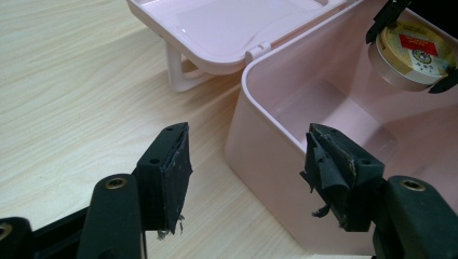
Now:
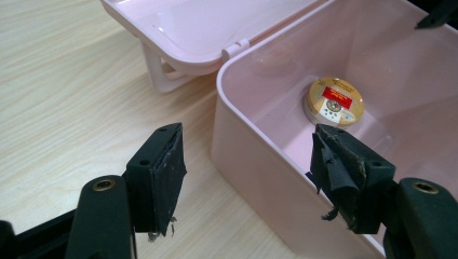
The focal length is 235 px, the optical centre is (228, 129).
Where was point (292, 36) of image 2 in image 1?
[308, 41]
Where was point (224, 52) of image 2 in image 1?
[247, 54]
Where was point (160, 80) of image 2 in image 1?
[178, 79]
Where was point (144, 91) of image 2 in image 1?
[160, 89]
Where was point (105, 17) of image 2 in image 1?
[123, 17]
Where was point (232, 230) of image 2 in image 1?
[244, 224]
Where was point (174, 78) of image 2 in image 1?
[190, 77]
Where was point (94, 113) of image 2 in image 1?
[112, 108]
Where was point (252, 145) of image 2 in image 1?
[272, 140]
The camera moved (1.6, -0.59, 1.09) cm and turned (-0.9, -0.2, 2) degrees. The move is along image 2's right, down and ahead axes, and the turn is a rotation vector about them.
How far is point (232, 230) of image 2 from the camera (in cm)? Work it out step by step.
In image 1: (244, 224)
Lens distortion: small
Corrected for the turn = (244, 224) rotated by (0.9, 0.2, -2) degrees = (248, 219)
Disparity in x = 248 − 232 = 16 px
Pixels from centre = 248 − 228 = 20 px
Depth = (focal length × move right − pixels from centre × move ahead) / disparity = (235 × 1.6 − 20 × 1.09) / 16 = (376 − 21.8) / 16 = 354.2 / 16 = 22.1 cm
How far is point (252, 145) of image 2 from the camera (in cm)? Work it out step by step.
In image 1: (272, 140)
Lens distortion: small
Corrected for the turn = (272, 140) rotated by (0.9, 0.2, -2) degrees = (273, 135)
Disparity in x = 273 − 252 = 21 px
Pixels from centre = 273 − 228 = 45 px
Depth = (focal length × move right − pixels from centre × move ahead) / disparity = (235 × 1.6 − 45 × 1.09) / 21 = (376 − 49.05) / 21 = 326.95 / 21 = 15.6 cm
